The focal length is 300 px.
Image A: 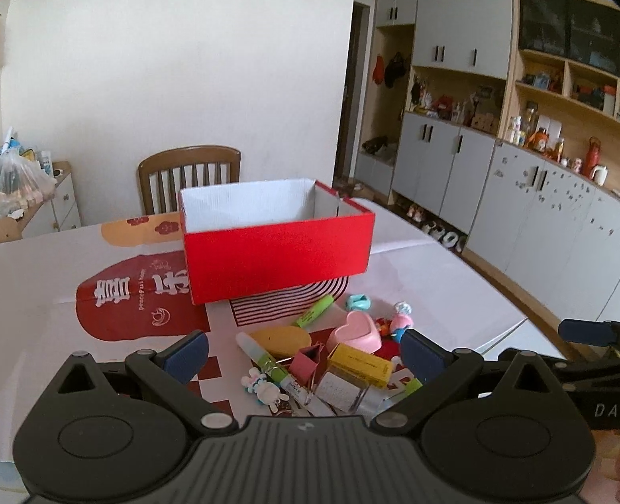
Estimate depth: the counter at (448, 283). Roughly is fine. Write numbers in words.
Fifty-two centimetres
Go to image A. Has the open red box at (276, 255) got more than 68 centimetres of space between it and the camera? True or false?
False
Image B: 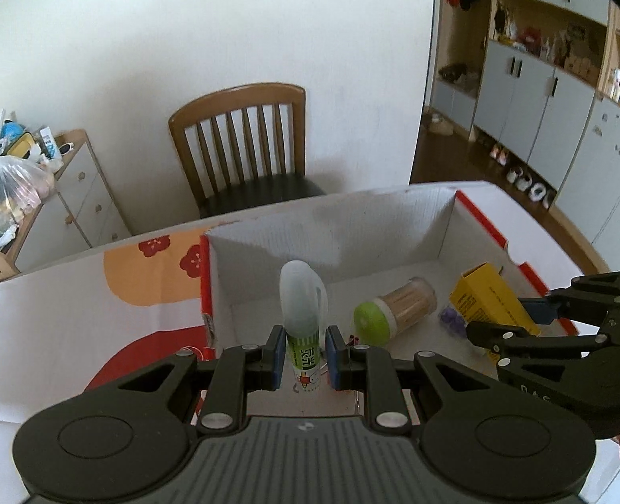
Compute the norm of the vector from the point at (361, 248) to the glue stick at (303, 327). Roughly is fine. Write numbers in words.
Twenty centimetres
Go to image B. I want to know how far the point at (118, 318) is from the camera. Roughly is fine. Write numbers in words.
Thirty-two centimetres
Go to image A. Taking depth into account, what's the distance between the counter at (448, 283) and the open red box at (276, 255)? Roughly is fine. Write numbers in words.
Thirty-three centimetres
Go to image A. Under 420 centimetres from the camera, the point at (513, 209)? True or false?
True
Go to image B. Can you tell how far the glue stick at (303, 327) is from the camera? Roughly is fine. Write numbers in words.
Fourteen centimetres
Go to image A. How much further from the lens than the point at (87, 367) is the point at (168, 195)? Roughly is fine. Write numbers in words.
One hundred thirteen centimetres
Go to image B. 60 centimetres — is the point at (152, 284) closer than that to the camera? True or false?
True
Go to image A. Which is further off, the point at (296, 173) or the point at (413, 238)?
The point at (296, 173)
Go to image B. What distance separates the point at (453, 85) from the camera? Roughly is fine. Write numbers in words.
Two hundred seventeen centimetres
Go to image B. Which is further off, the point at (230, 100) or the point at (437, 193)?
The point at (230, 100)
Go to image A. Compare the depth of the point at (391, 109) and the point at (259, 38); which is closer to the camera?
The point at (259, 38)
